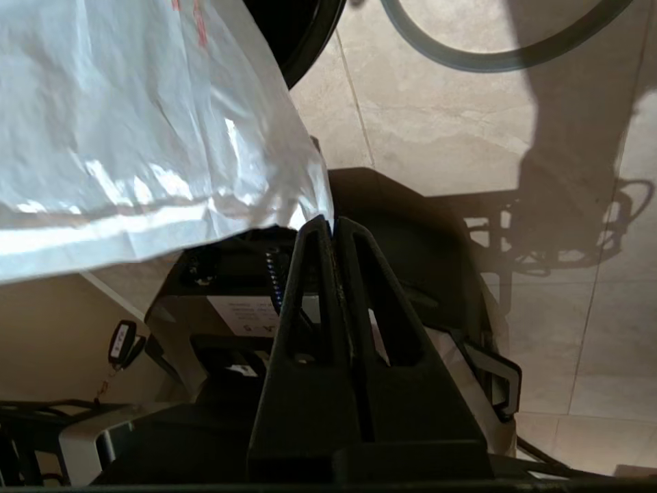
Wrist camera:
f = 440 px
Estimate how far from the lens the spot at pixel <449, 220> is. Measure in millimeters. A rough figure will do. Digits only. 703
Kindly provide the distance between the spot at pixel <432, 51> and the spot at pixel <603, 98>. Measure in millimeters. A rough figure will do. Digits only. 203
Out of the spot at pixel <482, 153> and the spot at pixel <603, 98>, which one is the farther away? spot at pixel <482, 153>
For this image, determine the depth of the spot at pixel <574, 179>. Measure in millimeters. A rough figure will do. Digits only. 608
